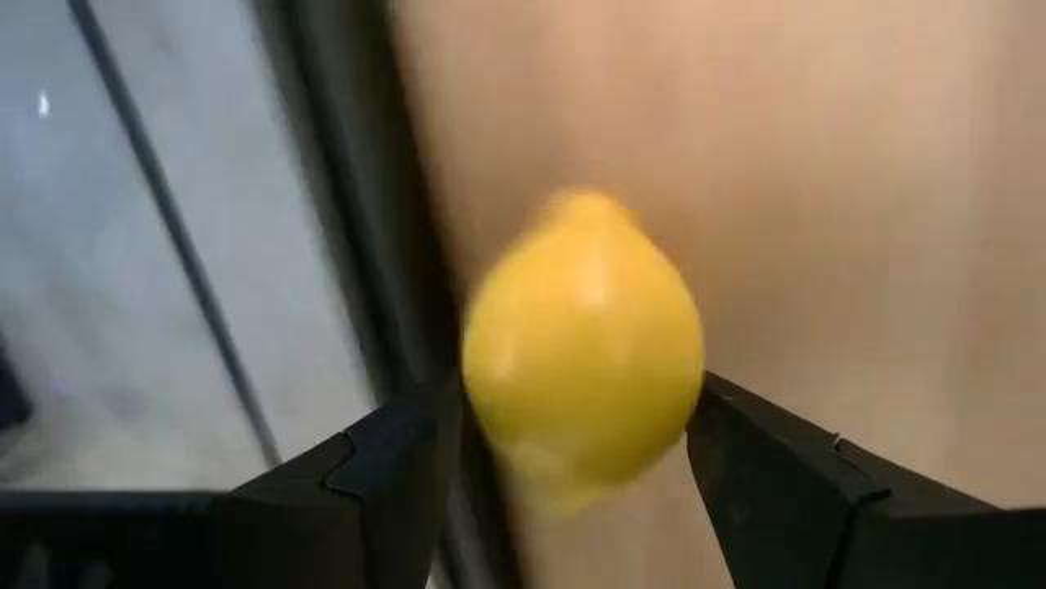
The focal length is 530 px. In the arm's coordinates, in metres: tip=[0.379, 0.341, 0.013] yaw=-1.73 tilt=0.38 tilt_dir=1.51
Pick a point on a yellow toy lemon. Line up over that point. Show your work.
Yellow toy lemon: pixel (584, 354)
Where the gripper would land: (576, 391)
Offset right in the image ≈ 0.008 m
Offset up in the image ≈ 0.021 m
Image right, in the arm's axes = (cos(yaw), sin(yaw)) = (cos(-1.73), sin(-1.73)) = (-0.159, -0.987)
Image up, in the arm's axes = (-sin(yaw), cos(yaw)) = (0.987, -0.159)
Move = offset right × image right + offset up × image up = 0.008 × (-0.159, -0.987) + 0.021 × (0.987, -0.159) = (0.019, -0.011) m
New position = tip + move = (0.379, 0.341) + (0.019, -0.011) = (0.398, 0.330) m
Distance to move = √(0.019² + (-0.011)²) = 0.022 m
Lined up already (within 0.02 m)? 0.022 ≥ 0.02, so no
